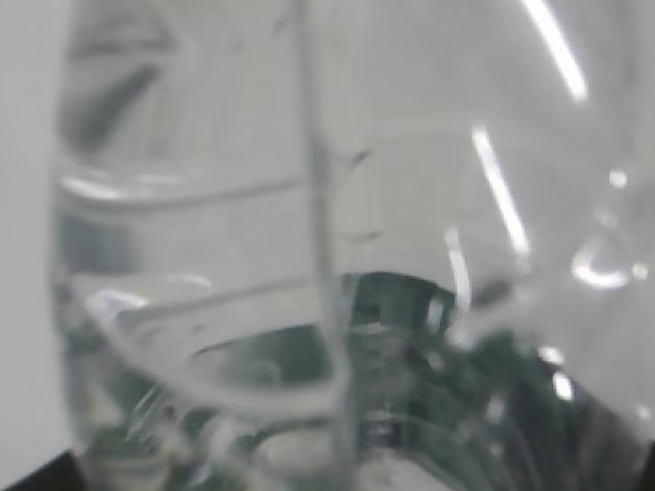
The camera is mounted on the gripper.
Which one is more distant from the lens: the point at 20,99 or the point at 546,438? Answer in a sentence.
My answer is the point at 20,99.
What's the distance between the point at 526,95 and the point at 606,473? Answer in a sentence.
It comes to 11.8 inches.
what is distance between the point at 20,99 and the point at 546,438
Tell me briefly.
17.1 inches
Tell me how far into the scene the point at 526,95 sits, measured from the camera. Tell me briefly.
Estimated at 13.5 inches.
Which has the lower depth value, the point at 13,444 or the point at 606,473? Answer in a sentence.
The point at 606,473 is the nearer one.
